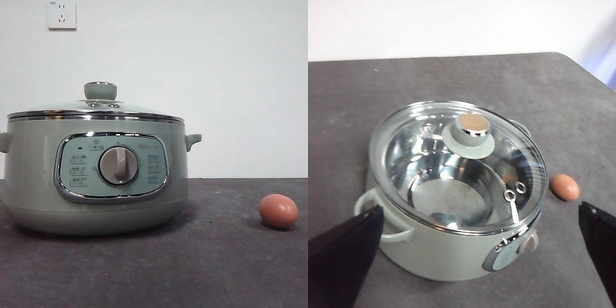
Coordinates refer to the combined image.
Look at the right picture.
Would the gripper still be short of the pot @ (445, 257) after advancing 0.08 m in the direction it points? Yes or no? Yes
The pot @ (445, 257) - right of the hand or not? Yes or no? No
